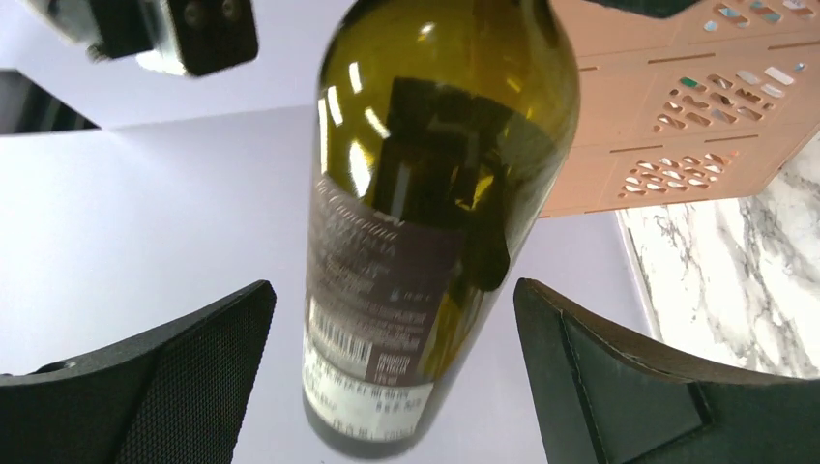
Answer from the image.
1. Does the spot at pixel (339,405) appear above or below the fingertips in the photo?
below
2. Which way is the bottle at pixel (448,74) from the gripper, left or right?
right
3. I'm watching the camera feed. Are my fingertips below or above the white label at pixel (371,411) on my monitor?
above
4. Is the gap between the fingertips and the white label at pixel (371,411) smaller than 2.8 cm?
nope
